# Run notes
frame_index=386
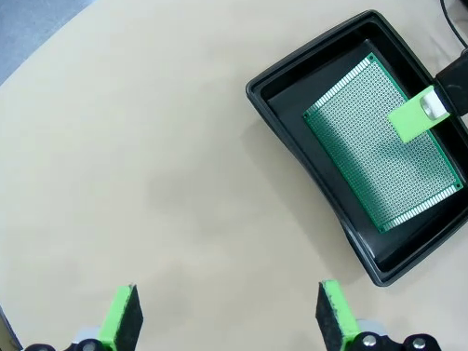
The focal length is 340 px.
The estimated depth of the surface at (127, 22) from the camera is 0.31 m.
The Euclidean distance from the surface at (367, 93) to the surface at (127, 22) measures 0.24 m.
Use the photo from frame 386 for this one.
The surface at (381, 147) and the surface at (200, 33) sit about 0.19 m from each other.
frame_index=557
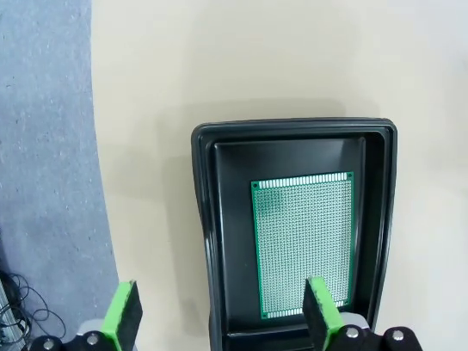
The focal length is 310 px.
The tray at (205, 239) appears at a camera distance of 0.19 m.
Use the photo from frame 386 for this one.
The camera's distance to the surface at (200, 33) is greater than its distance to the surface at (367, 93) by 0.07 m.
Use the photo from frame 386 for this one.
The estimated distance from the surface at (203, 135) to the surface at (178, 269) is 0.11 m.
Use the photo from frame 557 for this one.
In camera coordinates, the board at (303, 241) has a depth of 0.23 m.
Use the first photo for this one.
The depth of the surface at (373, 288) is 0.25 m.
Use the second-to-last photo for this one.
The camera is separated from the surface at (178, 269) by 0.27 m.
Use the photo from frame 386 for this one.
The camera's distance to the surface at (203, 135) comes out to 0.28 m.
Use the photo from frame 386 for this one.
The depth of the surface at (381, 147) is 0.23 m.
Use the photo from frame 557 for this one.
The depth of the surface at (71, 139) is 1.00 m.
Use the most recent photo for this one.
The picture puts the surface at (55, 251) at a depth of 1.08 m.
